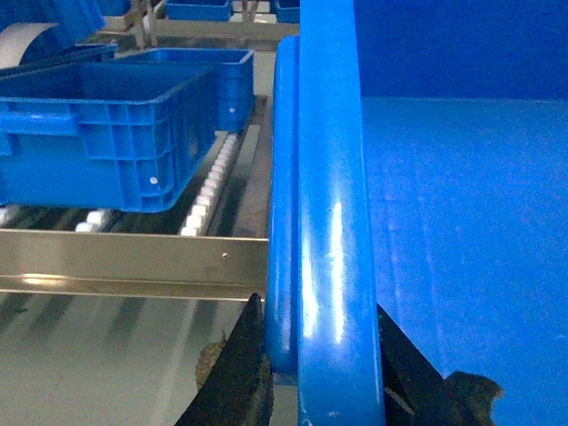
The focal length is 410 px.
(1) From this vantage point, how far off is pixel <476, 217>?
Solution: 25.9 cm
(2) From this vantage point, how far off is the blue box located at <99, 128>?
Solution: 54.8 cm
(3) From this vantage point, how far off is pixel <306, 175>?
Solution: 9.0 cm
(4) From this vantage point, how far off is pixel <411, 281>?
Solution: 23.9 cm
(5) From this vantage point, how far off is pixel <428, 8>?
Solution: 26.2 cm
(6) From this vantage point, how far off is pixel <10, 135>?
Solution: 55.4 cm
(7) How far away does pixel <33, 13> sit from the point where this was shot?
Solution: 95.5 cm
